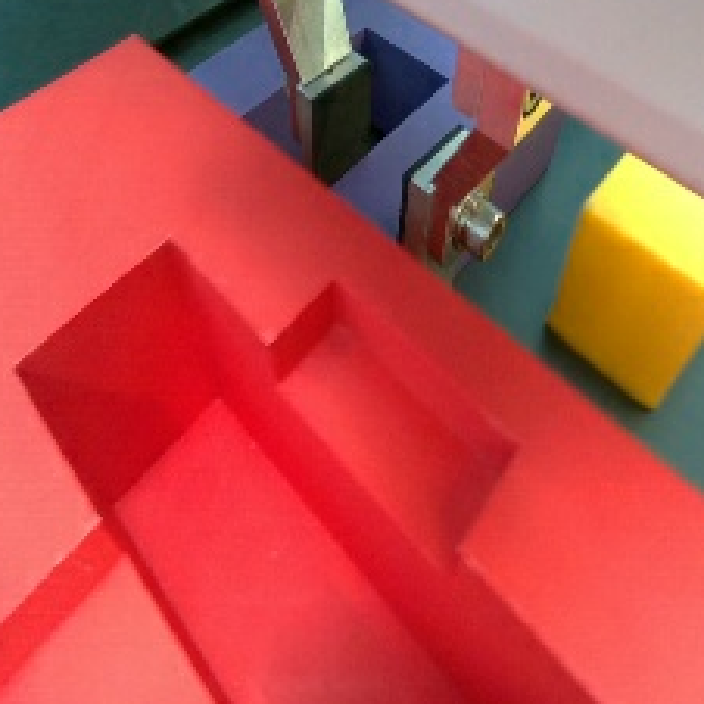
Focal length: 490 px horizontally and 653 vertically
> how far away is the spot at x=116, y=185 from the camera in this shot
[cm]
10.8 cm.
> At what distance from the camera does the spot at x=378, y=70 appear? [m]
0.192 m.
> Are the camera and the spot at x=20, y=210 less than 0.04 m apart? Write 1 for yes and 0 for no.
0
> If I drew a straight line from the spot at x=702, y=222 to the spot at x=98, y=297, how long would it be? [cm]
14.3 cm.
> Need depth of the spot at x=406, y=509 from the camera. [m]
0.083 m.
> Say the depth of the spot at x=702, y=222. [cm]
12.5 cm.
